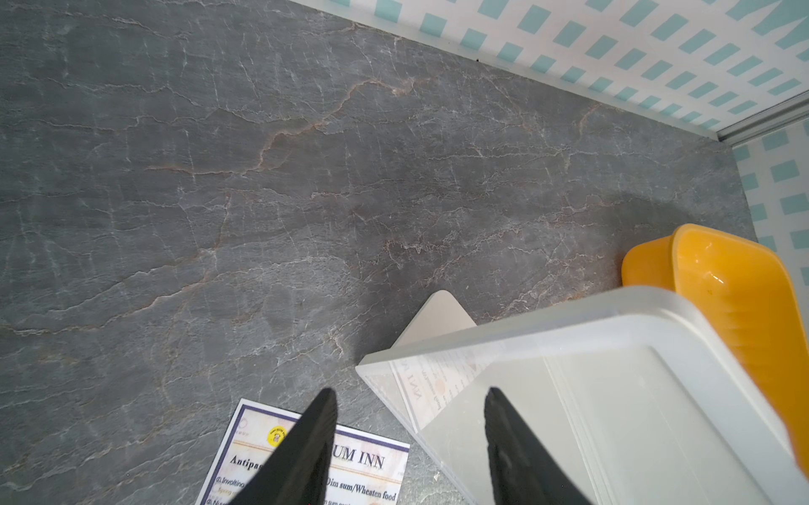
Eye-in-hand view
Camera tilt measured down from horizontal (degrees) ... 68
